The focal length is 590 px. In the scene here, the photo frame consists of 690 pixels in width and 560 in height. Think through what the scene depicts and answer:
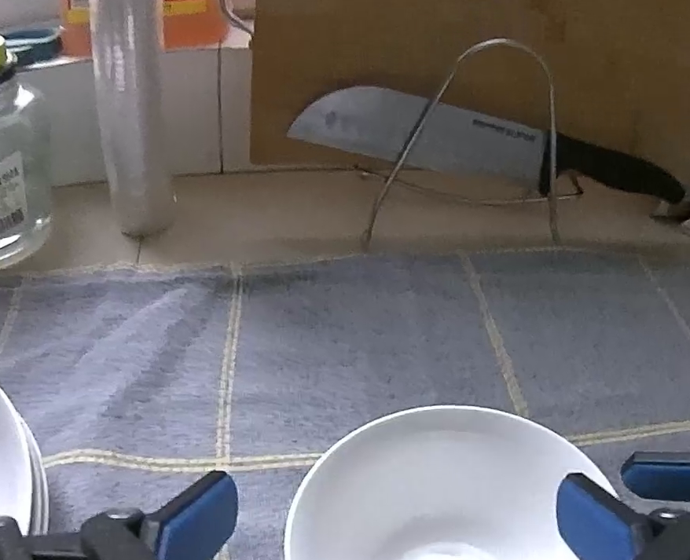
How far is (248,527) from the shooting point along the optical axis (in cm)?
23.3

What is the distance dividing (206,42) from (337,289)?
21.9cm

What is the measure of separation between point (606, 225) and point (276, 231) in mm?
269

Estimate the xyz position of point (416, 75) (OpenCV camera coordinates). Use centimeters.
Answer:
(4.4, -13.4, 36.2)

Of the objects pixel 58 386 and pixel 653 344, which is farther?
pixel 653 344

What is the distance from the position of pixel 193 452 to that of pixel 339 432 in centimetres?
7.2

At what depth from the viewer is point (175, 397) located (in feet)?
0.94

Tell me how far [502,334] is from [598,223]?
0.18m

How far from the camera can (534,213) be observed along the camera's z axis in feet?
1.49

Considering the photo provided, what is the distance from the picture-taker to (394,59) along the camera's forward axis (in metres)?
0.36

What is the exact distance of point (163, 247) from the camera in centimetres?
39.1

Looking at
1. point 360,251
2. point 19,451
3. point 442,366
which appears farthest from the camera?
point 360,251

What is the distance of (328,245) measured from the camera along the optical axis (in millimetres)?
400

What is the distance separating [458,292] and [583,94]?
17.4 centimetres

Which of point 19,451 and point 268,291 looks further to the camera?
point 268,291

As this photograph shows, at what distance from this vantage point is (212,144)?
1.493ft

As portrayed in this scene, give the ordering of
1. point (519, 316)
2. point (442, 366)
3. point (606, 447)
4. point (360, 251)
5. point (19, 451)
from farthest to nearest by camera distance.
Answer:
point (360, 251) → point (519, 316) → point (442, 366) → point (606, 447) → point (19, 451)

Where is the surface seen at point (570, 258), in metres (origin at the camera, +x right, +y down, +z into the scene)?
(0.164, -0.018, 0.407)

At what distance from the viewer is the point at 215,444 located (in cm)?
26.6

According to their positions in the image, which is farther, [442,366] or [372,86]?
[372,86]

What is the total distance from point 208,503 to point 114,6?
1.001 ft

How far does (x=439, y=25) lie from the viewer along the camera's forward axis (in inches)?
13.88

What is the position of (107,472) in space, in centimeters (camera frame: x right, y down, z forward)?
(-11.2, 8.6, 24.5)
